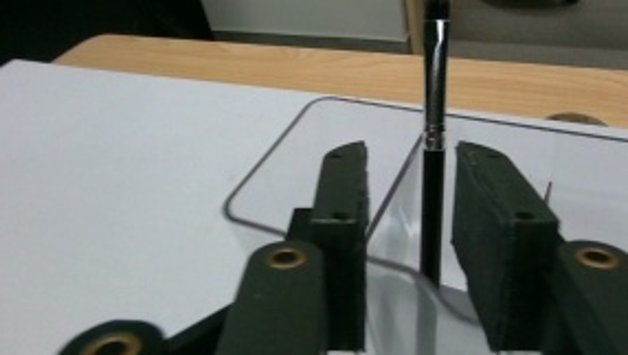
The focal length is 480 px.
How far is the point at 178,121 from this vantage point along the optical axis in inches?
14.78

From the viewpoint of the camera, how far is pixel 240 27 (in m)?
1.73

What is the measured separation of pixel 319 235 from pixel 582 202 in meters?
0.11

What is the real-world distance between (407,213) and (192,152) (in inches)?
8.95

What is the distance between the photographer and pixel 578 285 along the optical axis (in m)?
0.06

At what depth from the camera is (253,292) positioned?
0.211ft

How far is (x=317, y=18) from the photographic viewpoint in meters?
1.55

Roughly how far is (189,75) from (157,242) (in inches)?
9.09

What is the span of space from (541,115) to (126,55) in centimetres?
43.2

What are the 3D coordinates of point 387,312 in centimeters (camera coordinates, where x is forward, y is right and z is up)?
(12.3, 1.9, -3.4)

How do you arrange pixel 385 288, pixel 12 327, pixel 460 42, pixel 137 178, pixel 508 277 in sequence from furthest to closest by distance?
pixel 460 42 > pixel 137 178 > pixel 12 327 > pixel 385 288 > pixel 508 277

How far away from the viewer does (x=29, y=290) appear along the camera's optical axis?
0.924 feet

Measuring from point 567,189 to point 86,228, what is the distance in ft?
0.90

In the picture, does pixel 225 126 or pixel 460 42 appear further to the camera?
pixel 460 42

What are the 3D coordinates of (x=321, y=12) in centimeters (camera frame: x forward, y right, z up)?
(152.9, 2.7, 53.8)

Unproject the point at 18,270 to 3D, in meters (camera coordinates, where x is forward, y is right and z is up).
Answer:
(0.295, -0.167, -0.053)

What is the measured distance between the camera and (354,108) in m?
0.17

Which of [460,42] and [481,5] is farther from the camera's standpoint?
[481,5]

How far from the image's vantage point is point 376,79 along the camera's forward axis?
1.287 feet

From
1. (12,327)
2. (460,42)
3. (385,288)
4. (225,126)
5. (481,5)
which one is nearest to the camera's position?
(385,288)

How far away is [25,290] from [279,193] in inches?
7.83

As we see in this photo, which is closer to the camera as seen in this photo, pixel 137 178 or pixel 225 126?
pixel 137 178

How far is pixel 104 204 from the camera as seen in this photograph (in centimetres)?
32.2
